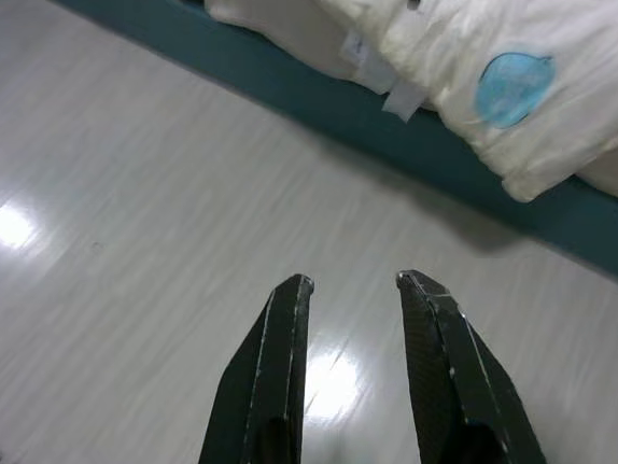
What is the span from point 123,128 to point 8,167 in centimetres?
23.3

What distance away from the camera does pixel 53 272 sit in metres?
0.81

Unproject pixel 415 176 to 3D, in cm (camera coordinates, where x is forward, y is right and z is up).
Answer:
(85.7, 20.7, 10.7)

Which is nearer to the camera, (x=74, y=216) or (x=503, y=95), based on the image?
(x=503, y=95)

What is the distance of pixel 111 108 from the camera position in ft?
3.16

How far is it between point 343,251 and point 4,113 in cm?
77.8

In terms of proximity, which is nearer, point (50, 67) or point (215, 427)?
point (215, 427)

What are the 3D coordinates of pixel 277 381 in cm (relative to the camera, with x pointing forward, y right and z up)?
(7.2, -0.5, -2.4)

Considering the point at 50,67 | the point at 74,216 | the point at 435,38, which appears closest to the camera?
the point at 435,38

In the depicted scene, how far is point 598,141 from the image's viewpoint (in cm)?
48.5

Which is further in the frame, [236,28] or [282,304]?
[236,28]

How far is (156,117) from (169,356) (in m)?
0.50

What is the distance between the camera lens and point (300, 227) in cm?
83.0

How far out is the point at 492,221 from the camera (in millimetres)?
827

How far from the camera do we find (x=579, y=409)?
2.166ft

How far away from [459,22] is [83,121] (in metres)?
0.79

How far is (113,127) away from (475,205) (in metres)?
0.75

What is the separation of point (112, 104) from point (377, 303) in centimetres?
69.9

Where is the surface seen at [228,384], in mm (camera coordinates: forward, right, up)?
(73, -13, -25)

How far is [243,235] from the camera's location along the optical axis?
828mm

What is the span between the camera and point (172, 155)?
0.91 metres

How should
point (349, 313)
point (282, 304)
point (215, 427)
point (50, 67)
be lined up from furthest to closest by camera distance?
point (50, 67) → point (349, 313) → point (282, 304) → point (215, 427)

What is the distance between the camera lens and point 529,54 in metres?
0.47
